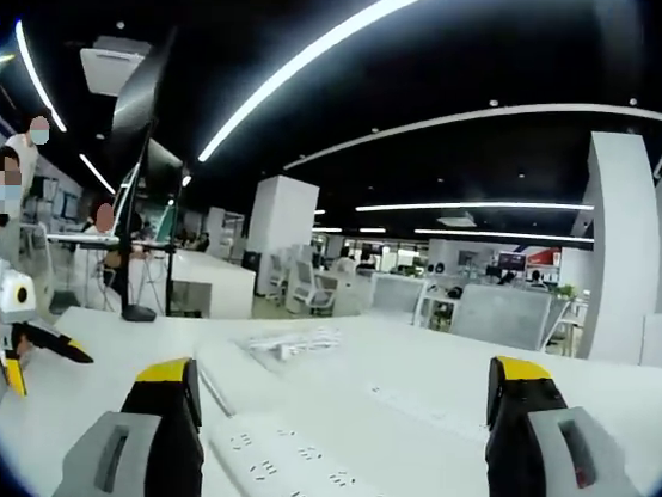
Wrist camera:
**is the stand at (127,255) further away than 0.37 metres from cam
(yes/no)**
Yes.

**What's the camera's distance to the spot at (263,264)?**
~4.25 metres.

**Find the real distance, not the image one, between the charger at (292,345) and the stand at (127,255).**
~0.73 metres.

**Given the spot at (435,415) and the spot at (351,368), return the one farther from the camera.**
The spot at (351,368).

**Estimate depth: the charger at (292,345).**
~0.49 metres.

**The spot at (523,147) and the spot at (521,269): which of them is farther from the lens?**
The spot at (521,269).

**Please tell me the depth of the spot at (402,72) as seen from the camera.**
~1.84 metres.

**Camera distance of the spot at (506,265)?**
~3.41 metres.

